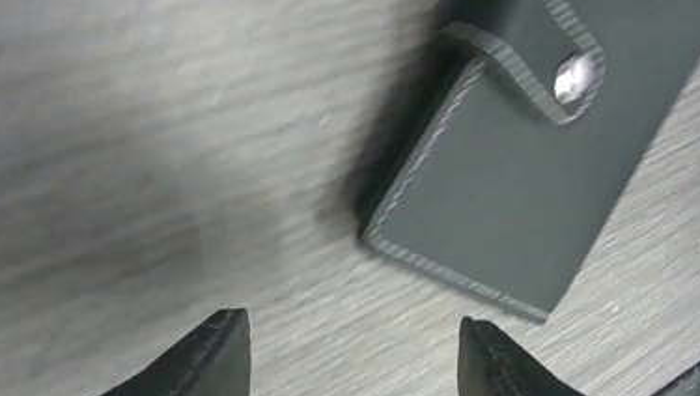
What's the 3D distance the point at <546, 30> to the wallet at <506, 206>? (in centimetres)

4.0 cm

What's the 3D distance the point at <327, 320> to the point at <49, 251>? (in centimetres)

6.8 cm

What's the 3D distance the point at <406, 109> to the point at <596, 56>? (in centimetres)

4.4 cm

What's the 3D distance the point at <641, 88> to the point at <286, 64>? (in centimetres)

9.4 cm

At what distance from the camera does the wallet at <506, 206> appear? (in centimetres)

18.2 cm

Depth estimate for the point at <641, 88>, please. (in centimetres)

19.5 cm

